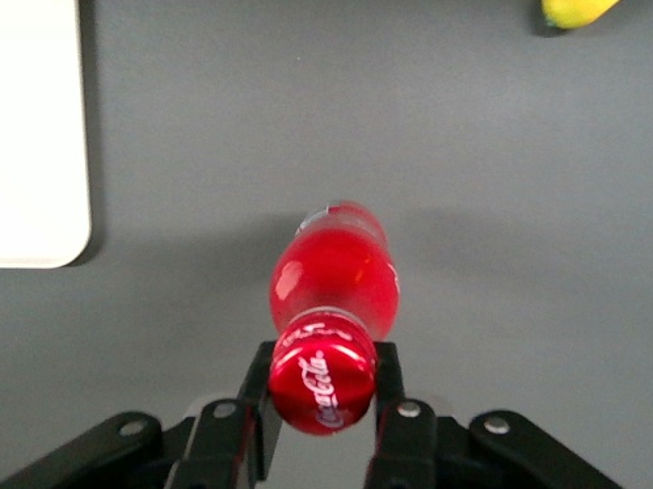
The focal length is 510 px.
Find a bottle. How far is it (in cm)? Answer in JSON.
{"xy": [335, 289], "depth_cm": 16.3}
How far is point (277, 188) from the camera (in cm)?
40.9
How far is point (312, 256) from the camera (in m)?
0.18
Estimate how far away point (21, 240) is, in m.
0.41
